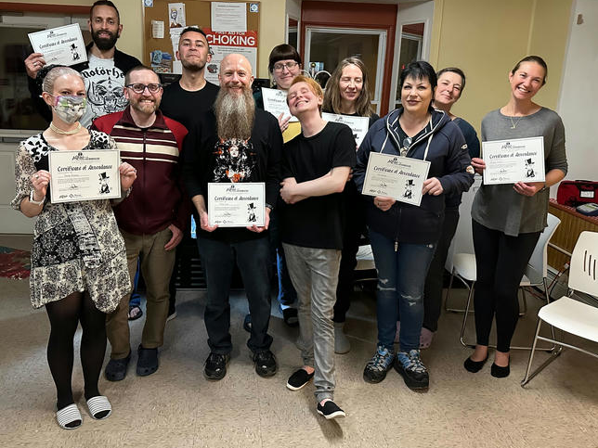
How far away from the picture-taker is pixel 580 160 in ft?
12.7

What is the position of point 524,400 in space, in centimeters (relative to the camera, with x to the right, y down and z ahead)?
(109, 85, 249)

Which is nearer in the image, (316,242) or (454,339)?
(316,242)

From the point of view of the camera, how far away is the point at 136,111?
7.14 feet

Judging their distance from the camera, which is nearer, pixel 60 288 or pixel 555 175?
pixel 60 288

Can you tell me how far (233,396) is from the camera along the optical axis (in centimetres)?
242

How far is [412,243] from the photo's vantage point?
2.33 m

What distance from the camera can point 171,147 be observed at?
7.39ft

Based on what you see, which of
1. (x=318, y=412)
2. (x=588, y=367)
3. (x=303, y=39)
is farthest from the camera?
(x=303, y=39)

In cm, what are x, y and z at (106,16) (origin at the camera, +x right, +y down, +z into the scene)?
(-104, -113, 264)

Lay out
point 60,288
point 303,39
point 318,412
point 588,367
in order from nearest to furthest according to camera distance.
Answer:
1. point 60,288
2. point 318,412
3. point 588,367
4. point 303,39

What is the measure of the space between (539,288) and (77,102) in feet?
10.4

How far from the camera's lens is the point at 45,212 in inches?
74.1

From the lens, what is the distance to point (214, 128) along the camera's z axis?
2184 millimetres

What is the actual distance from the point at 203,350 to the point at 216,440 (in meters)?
0.75

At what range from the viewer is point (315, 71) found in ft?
14.7

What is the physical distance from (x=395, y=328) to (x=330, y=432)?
26.0 inches

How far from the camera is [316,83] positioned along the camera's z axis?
6.97ft

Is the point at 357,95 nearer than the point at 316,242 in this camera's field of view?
No

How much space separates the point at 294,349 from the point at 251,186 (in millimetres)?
1158

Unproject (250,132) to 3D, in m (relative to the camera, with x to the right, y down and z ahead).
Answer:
(-0.22, -0.41, 2.18)

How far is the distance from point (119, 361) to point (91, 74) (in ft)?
5.02

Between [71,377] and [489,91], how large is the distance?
3907 mm
